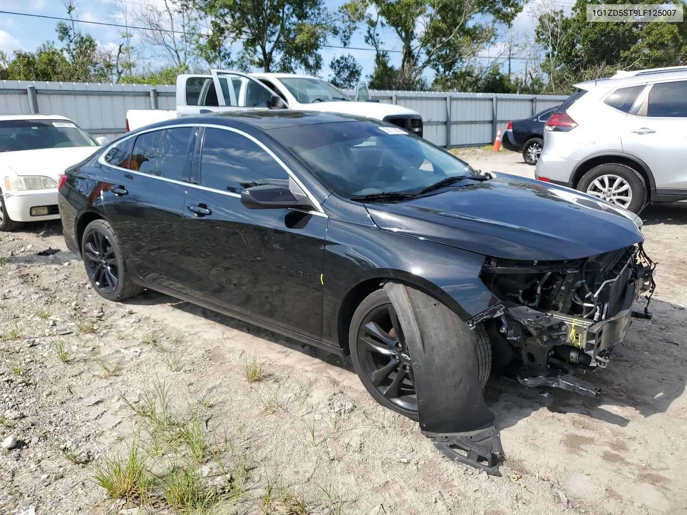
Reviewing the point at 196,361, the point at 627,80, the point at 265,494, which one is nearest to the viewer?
the point at 265,494

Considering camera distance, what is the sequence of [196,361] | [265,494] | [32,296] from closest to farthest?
[265,494]
[196,361]
[32,296]

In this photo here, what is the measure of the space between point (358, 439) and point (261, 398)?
2.43ft

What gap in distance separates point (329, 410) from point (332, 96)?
9292 millimetres

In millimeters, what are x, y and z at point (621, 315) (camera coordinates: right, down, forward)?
(1484, 311, 3184)

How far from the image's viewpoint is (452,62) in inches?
1439

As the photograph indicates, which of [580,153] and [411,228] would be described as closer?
[411,228]

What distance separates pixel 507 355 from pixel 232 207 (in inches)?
78.5

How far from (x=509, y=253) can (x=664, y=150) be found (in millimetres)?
5226

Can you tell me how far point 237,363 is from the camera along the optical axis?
13.6 feet

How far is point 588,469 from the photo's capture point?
9.62ft

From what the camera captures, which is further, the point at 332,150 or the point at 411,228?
the point at 332,150

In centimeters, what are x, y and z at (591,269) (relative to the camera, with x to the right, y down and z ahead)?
(131, 6, 314)

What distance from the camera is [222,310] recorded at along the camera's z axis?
4.27 m

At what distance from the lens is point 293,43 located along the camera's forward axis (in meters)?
30.3

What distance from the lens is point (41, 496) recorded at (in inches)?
107

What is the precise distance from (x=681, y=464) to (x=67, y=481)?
3.00 metres

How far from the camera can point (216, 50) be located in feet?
103

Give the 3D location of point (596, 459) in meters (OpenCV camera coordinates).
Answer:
(1.28, 1.02, 3.00)

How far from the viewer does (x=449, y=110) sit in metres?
21.5

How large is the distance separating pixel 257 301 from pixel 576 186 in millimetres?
5323

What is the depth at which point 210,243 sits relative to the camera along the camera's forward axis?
13.5 ft
